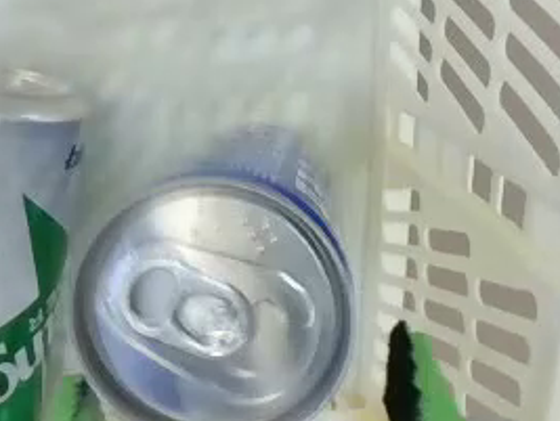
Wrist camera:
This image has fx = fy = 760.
[INFO] farther from viewpoint the spot at pixel (504, 260) vs the spot at pixel (540, 21): spot at pixel (504, 260)
[INFO] line length the spot at pixel (447, 237) to the spot at pixel (540, 21) (millimetres): 77
[INFO] farther item, the spot at pixel (198, 114) vs the spot at pixel (491, 3): spot at pixel (198, 114)
[INFO] range the spot at pixel (491, 3) to the spot at pixel (89, 229) (millimetres): 155
[INFO] the spot at pixel (447, 237) depth (millimetres): 215
[INFO] the spot at pixel (149, 89) distance from viewpoint (millimetres): 249
[INFO] viewer distance to the spot at pixel (89, 229) (millimetres): 259
